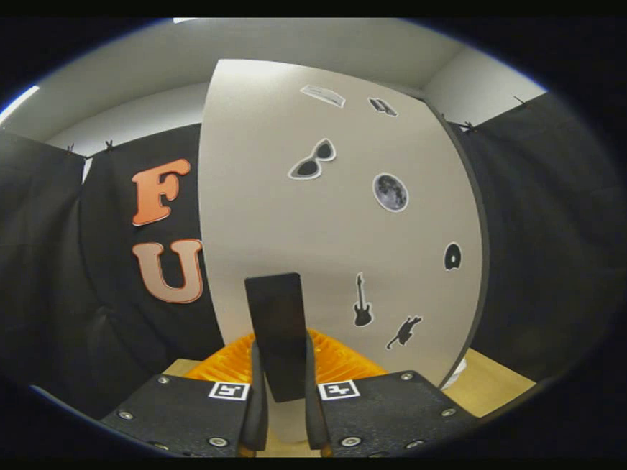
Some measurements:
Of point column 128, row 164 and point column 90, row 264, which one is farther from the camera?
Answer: Point column 128, row 164.
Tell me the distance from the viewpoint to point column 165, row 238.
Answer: Roughly 801 mm.
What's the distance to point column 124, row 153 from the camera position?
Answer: Roughly 799 mm.
